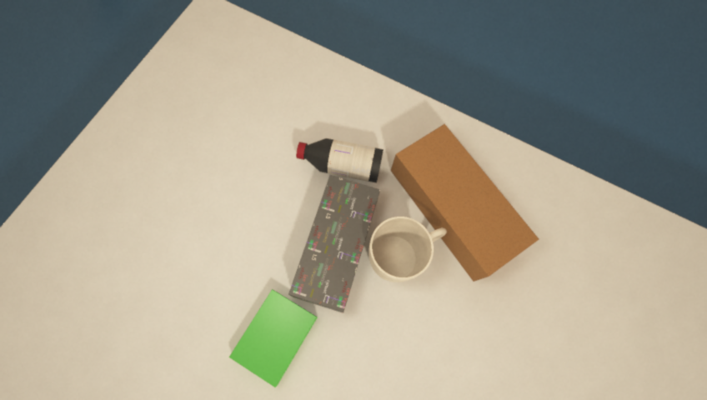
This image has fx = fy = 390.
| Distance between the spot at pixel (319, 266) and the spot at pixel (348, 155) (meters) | 0.19 metres |
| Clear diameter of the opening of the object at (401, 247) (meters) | 0.09 metres |
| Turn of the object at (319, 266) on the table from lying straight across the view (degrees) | 73 degrees |
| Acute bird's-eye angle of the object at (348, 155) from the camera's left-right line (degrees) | 11 degrees |
